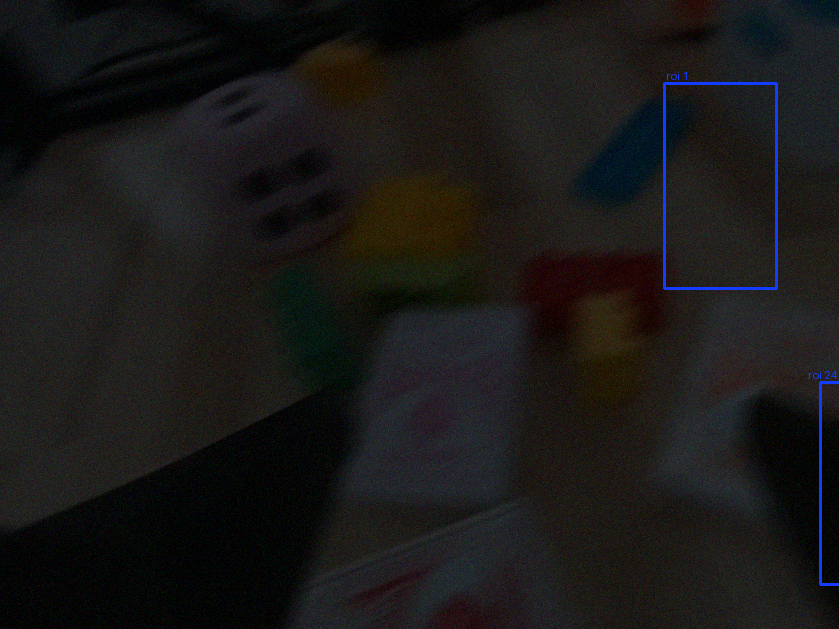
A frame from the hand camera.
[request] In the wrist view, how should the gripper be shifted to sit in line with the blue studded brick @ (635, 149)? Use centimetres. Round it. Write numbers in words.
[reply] right: seven centimetres; up: three centimetres
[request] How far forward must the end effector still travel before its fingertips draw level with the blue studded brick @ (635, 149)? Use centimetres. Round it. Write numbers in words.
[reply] twenty-five centimetres
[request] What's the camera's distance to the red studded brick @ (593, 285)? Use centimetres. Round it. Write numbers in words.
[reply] twenty-six centimetres
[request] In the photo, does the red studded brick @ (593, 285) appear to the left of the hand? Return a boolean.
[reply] false
